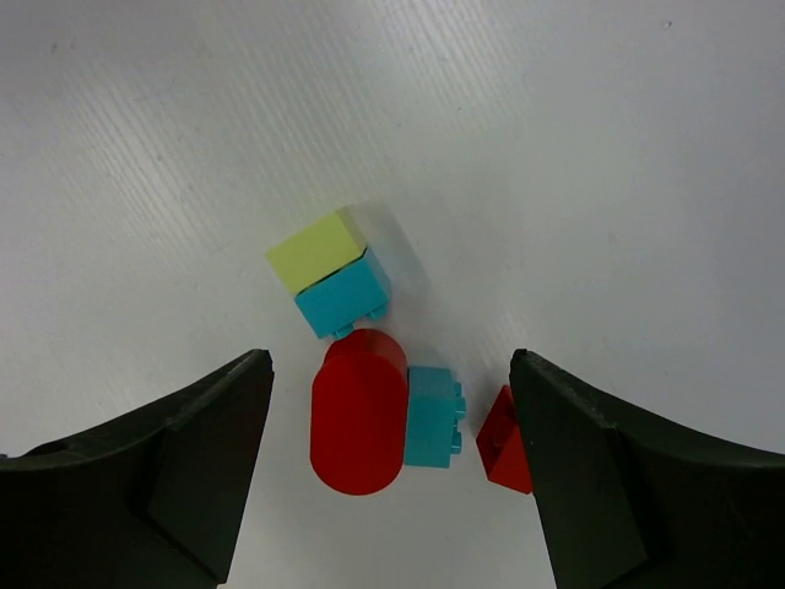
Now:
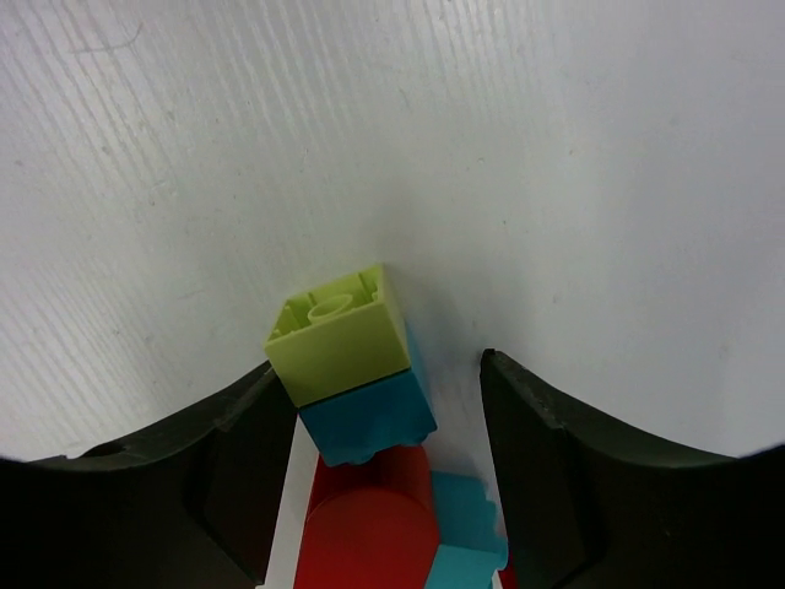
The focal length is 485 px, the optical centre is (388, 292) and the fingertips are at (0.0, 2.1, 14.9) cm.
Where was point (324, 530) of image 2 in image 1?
[325, 387]
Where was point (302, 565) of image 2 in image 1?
[313, 417]
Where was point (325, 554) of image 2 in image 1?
[329, 410]
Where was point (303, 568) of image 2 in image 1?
[314, 421]
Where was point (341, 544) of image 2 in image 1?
[339, 400]
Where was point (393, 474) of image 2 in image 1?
[369, 344]
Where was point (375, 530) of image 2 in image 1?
[362, 387]
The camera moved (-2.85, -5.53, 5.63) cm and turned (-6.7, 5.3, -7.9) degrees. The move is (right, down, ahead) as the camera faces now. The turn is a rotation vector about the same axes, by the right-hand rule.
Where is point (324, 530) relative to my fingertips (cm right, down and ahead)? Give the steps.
Match in image 1: (325, 387)
Lens distortion: small
Corrected for the turn = (325, 387) rotated by (6.7, -5.3, 7.9) degrees = (271, 318)
Shift in y = 318 - 530 = -212 px
Pixels from centre = 318 - 292 = 26 px
Depth = (focal length * move down - pixels from centre * move ahead) / shift = (485 * (-5.53) - 26 * 5.63) / (-212) = (-2682.05 - 146.38) / (-212) = -2828.43 / (-212) = 13.3 cm
Right of the camera = (x - centre x) * depth / focal length = (324 - 388) * 13.3 / 485 = -1.8 cm
Down from the camera = (y - centre y) * depth / focal length = (530 - 292) * 13.3 / 485 = 6.5 cm
Offset = (right, down, depth) - fingertips = (-1.8, 6.5, 13.3) - (0.0, 2.1, 14.9) = (-1.8, 4.4, -1.6) cm
Between the fingers? maybe
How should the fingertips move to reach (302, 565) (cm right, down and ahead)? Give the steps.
Match in image 1: (313, 417)
Lens distortion: small
Corrected for the turn = (313, 417) rotated by (6.7, -5.3, 7.9) degrees = (256, 346)
Shift in y = 346 - 565 = -219 px
Pixels from centre = 346 - 292 = 54 px
Depth = (focal length * move down - pixels from centre * move ahead) / shift = (485 * (-5.53) - 54 * 5.63) / (-219) = (-2682.05 - 304.02) / (-219) = -2986.07 / (-219) = 13.6 cm
Right of the camera = (x - centre x) * depth / focal length = (302 - 388) * 13.6 / 485 = -2.4 cm
Down from the camera = (y - centre y) * depth / focal length = (565 - 292) * 13.6 / 485 = 7.7 cm
Offset = (right, down, depth) - fingertips = (-2.4, 7.7, 13.6) - (0.0, 2.1, 14.9) = (-2.4, 5.6, -1.3) cm
Between the fingers? no
